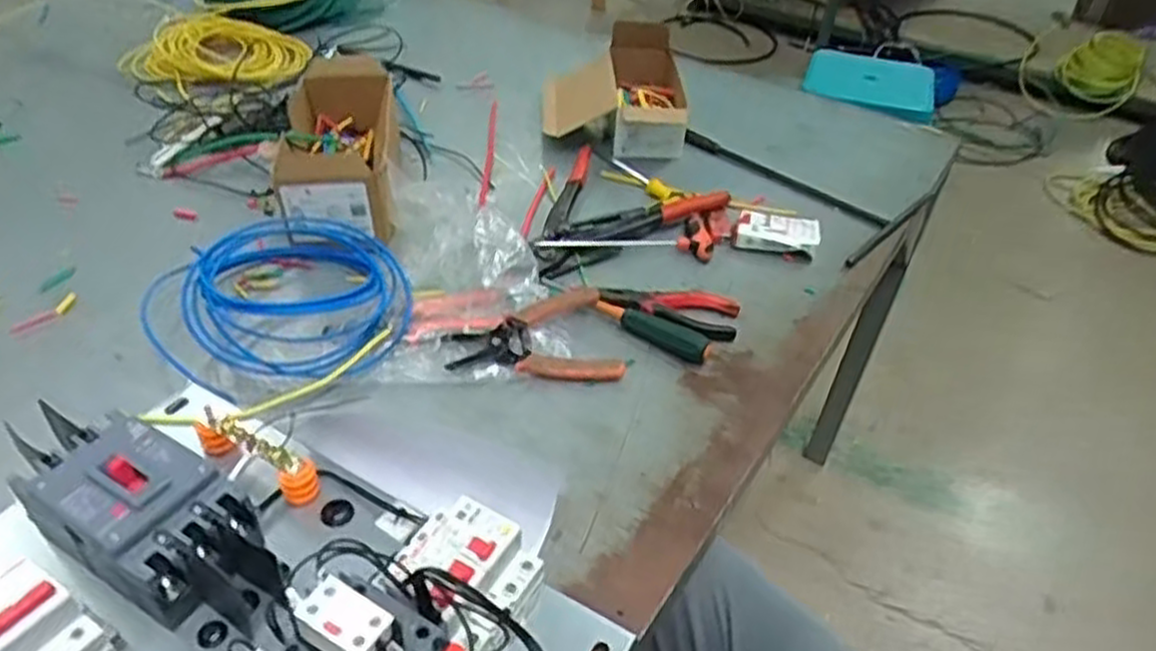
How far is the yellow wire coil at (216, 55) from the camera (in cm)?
111.2
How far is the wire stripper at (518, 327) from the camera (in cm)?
70.5
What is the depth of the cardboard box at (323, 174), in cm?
86.3
